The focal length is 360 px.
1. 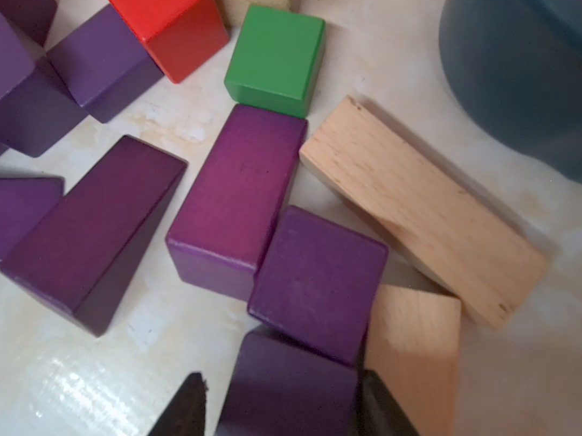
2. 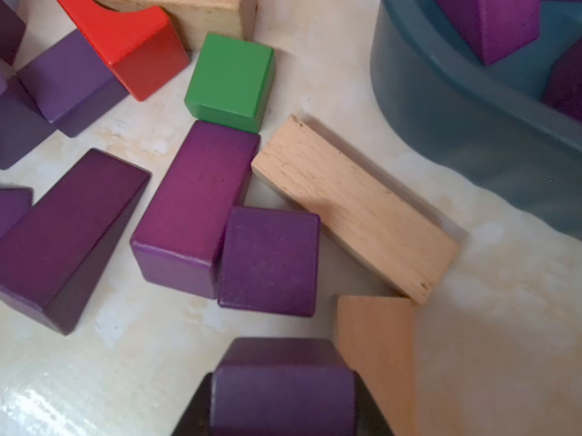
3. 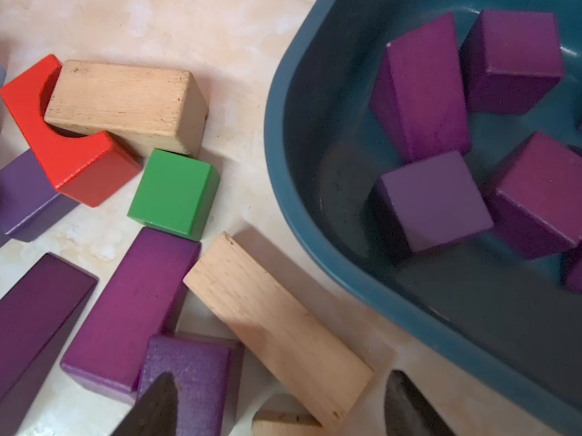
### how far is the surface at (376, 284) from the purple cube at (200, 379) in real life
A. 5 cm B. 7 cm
B

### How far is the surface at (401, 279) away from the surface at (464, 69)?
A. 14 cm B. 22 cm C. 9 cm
C

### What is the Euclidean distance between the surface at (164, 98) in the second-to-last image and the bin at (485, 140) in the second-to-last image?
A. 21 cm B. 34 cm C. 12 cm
C

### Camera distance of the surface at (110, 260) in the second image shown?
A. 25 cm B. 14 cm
B

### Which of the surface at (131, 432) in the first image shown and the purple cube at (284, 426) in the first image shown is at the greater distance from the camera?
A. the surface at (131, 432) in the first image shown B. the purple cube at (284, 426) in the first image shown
A

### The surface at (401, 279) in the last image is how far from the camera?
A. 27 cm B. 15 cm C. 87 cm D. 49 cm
B

